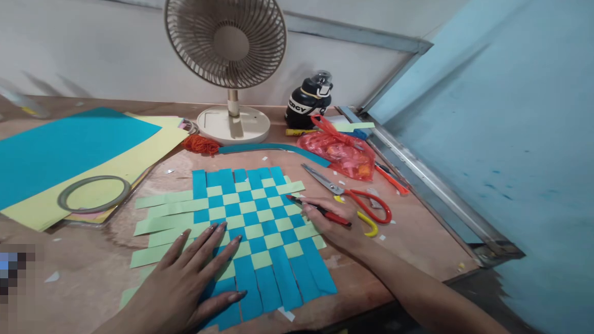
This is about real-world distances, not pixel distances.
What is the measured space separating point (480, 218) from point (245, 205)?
23.58 inches

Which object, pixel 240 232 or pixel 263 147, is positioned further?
pixel 263 147

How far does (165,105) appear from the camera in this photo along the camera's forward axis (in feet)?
1.379

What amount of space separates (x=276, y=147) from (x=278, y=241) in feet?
0.914

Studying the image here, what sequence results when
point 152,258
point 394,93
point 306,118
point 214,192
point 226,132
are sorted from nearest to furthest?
point 152,258
point 214,192
point 226,132
point 306,118
point 394,93

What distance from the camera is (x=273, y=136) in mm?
452

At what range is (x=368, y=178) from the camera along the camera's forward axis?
430 millimetres

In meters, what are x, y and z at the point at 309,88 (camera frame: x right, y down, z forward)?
(0.030, -0.252, 0.387)

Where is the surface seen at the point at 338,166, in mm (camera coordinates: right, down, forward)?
(104, -1, 433)

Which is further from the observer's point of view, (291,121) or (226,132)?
(291,121)

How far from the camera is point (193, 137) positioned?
0.338m

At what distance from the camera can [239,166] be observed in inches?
14.10

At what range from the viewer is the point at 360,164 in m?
0.431

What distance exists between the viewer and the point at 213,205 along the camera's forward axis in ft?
0.961

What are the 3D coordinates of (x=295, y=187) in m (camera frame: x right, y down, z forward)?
(-0.005, 0.060, 0.360)

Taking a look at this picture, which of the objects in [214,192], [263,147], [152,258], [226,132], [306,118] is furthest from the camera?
[306,118]

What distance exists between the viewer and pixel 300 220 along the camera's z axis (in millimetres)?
320

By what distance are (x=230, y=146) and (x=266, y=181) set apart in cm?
14.9

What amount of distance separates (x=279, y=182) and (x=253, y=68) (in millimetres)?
307

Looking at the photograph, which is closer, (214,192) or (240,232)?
(240,232)

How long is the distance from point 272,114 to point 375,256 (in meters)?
0.523

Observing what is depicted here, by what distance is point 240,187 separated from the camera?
329 mm

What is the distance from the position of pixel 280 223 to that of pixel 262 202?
6.1 cm
